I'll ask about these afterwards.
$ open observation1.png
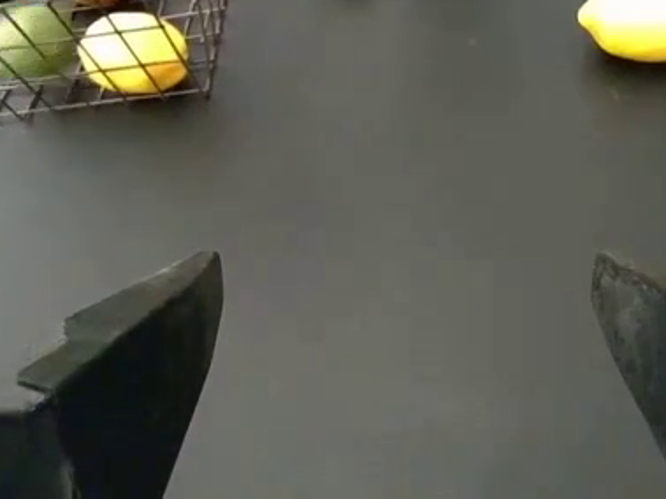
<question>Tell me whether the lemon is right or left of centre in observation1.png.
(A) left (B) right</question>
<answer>A</answer>
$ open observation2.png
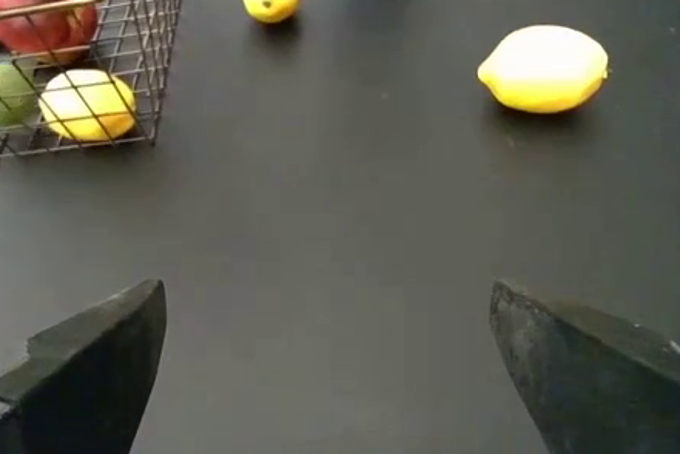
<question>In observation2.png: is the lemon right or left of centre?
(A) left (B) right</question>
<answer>A</answer>
